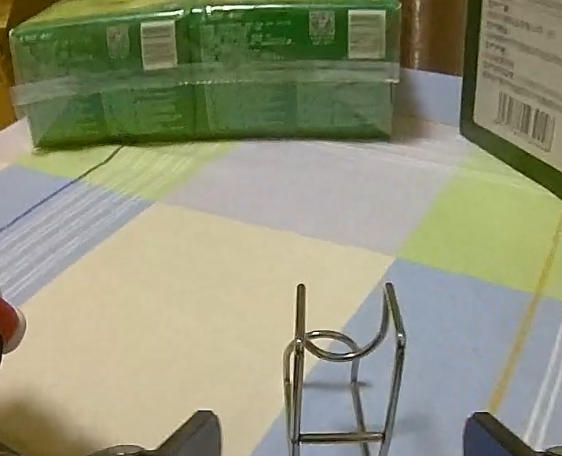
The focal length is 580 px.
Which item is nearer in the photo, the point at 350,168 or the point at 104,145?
the point at 350,168

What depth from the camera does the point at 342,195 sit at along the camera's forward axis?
33.2 centimetres

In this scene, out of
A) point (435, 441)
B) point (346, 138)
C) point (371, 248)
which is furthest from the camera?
point (346, 138)

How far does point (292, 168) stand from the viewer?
1.185 ft

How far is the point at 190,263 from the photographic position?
0.943 ft

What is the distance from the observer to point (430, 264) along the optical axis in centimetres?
27.4

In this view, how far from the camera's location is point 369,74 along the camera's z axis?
1.181 feet

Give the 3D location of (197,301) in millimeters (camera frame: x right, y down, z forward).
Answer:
(-38, 33, 262)

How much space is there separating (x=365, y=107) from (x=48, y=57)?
21.6 centimetres

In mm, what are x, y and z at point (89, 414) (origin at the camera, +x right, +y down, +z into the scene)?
(-75, 69, 210)

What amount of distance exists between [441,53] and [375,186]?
1.045m

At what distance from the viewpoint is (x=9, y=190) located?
0.369m

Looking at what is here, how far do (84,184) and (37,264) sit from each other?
0.086 metres

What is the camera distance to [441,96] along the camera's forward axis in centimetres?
45.6

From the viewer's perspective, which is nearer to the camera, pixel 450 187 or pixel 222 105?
pixel 450 187

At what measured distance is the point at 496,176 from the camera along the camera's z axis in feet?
1.128

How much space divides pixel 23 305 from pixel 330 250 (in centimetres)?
15.4
